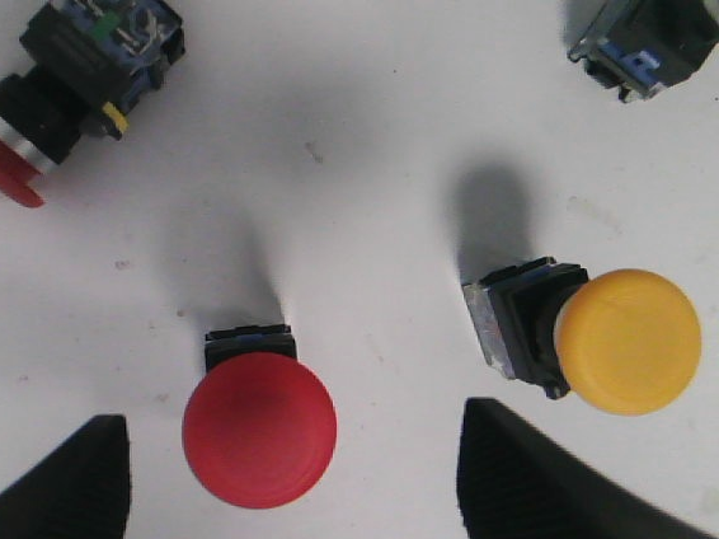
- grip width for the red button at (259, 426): 4 centimetres
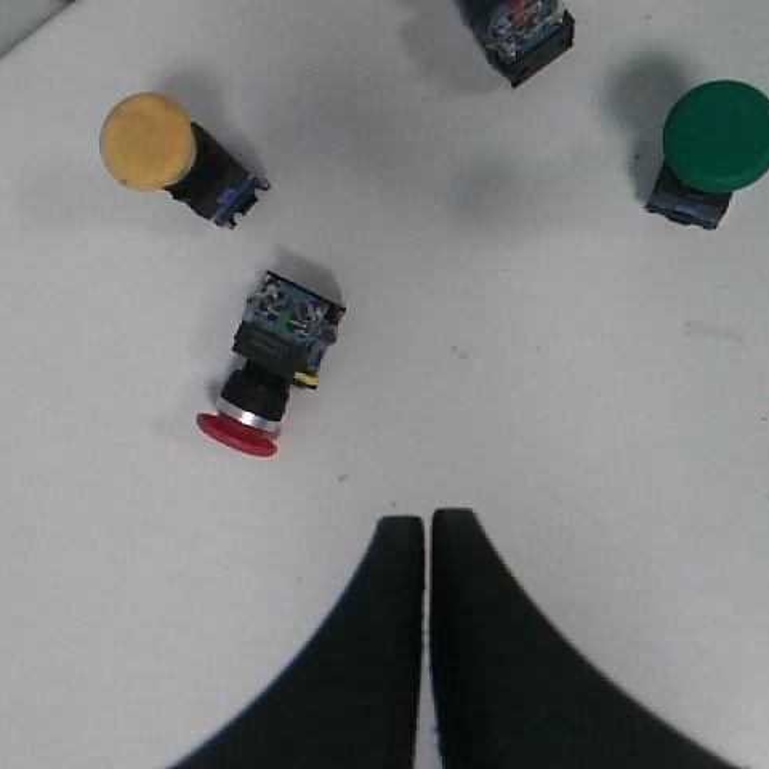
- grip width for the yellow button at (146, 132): 4 centimetres
